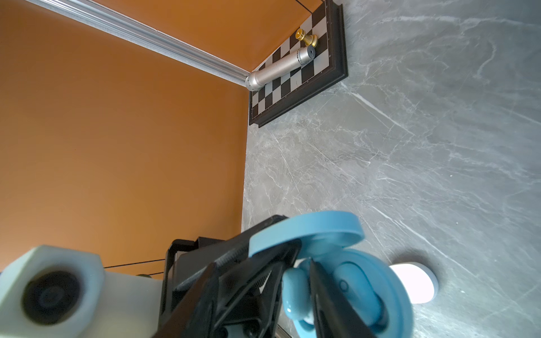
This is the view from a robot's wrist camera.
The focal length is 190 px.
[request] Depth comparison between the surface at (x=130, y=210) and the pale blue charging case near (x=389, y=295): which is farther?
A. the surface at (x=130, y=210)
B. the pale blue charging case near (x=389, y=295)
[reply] A
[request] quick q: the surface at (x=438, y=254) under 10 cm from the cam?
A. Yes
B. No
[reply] B
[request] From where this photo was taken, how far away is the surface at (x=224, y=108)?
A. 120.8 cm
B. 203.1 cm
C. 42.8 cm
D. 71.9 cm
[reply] D
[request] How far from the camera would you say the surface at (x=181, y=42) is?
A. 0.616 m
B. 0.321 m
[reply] A
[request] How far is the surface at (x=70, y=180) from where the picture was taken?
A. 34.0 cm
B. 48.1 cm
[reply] B
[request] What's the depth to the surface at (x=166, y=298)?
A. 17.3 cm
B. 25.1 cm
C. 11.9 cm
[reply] C
